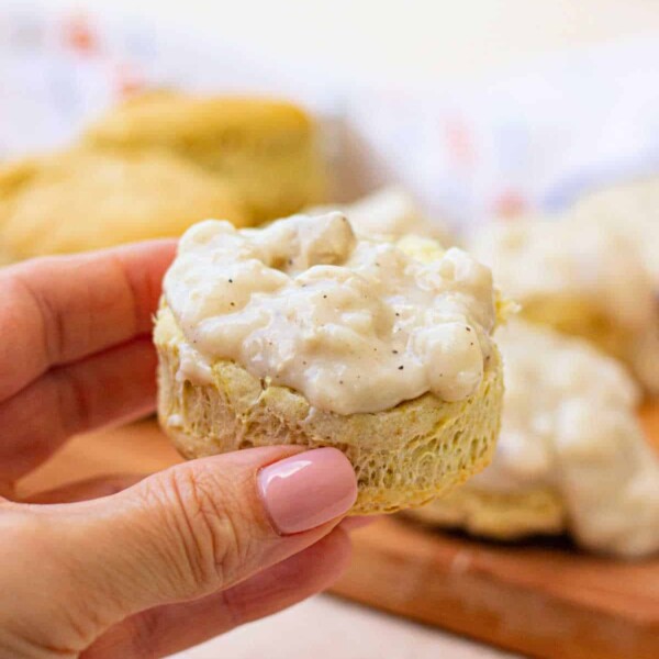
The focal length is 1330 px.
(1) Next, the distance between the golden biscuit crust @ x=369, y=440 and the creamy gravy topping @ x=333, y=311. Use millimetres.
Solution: 19 mm
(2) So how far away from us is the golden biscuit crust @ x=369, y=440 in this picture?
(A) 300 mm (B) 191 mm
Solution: B
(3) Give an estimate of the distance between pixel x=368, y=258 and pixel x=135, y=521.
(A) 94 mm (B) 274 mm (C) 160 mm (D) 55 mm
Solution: D
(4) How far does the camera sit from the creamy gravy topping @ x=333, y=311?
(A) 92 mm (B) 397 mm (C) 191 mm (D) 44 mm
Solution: C
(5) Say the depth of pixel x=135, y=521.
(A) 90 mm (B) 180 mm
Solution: B
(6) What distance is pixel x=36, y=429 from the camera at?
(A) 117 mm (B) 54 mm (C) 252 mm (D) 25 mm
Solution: C
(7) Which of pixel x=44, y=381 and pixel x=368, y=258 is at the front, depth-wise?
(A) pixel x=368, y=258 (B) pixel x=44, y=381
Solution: A
